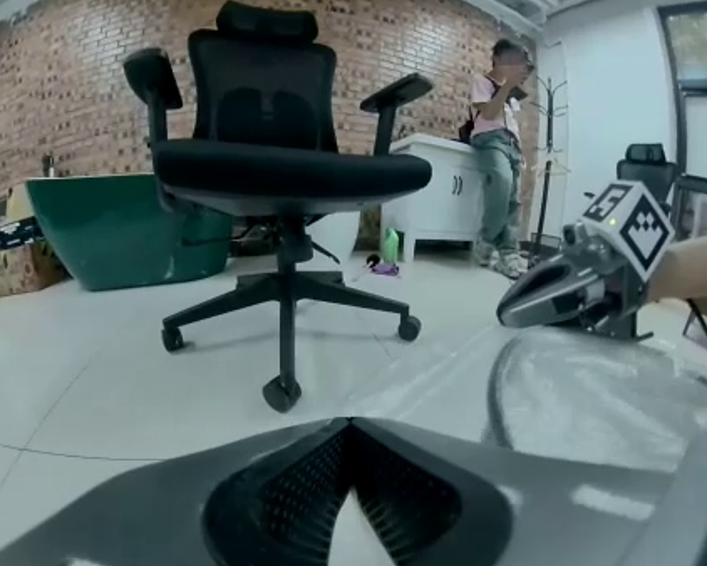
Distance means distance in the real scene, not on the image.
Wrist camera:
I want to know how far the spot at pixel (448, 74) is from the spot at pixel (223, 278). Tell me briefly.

Roughly 236cm.

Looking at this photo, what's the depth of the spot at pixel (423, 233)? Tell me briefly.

160cm from the camera.

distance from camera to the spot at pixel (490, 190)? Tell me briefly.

I'd estimate 137cm.

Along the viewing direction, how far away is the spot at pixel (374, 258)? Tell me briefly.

The depth is 145cm.

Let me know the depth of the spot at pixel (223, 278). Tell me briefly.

Maybe 121cm.

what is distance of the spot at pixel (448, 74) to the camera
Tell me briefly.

Its depth is about 177cm.

